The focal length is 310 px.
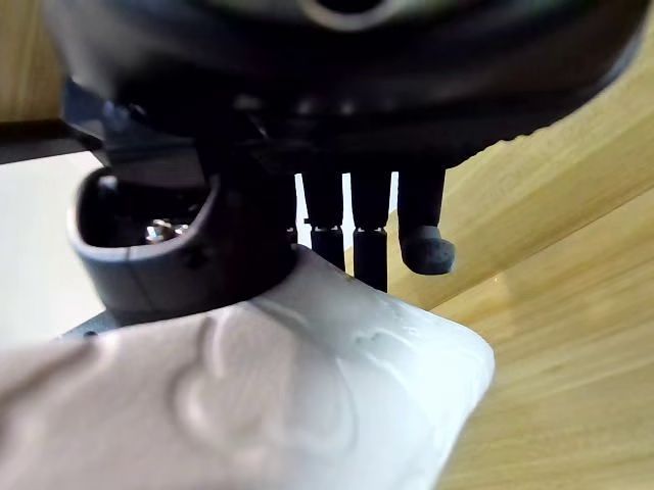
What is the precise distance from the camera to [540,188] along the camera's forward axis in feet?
0.450

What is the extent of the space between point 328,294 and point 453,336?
0.042m

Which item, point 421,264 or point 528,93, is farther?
point 421,264

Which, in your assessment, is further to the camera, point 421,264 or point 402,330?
point 421,264

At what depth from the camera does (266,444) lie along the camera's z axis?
45mm

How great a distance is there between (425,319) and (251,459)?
5.8cm

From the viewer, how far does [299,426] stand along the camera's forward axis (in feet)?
0.156

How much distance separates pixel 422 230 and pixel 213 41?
0.099 m

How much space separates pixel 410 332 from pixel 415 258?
47mm

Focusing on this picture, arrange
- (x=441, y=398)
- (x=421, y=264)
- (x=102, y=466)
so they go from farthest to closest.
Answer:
(x=421, y=264), (x=441, y=398), (x=102, y=466)

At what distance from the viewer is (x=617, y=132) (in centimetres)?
11.4

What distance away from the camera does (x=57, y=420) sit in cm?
3.5

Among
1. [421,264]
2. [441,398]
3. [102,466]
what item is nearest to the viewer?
[102,466]

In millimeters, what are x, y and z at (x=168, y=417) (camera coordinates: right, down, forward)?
(-22, 23, 42)

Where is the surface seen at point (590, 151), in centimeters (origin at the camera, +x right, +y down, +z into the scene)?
(10.2, -3.8, 12.0)

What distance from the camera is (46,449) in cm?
3.3

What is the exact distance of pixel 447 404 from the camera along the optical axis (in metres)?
0.070

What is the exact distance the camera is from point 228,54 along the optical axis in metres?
0.042

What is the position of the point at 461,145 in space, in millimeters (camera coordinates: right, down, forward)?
(27, -21, 64)

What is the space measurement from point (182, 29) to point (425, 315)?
0.269ft

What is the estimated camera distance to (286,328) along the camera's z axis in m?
0.059
